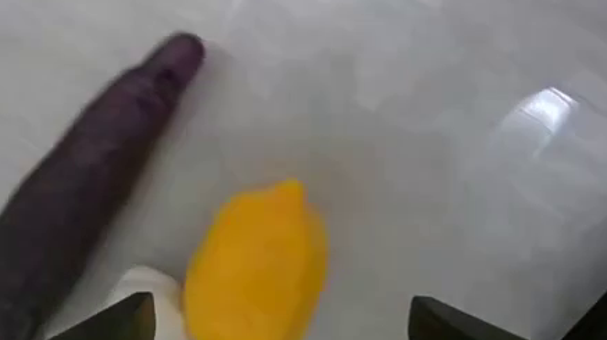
**Question:** With the long purple eggplant seen at (x=21, y=271) as the goal, is the required motion of the yellow lemon-like fruit seen at (x=256, y=274) to the left or to the right in the image?
**Answer:** left

**Question:** Would the fingertips overshoot the long purple eggplant seen at (x=21, y=271) if the gripper advanced 7 cm?
**Answer:** yes

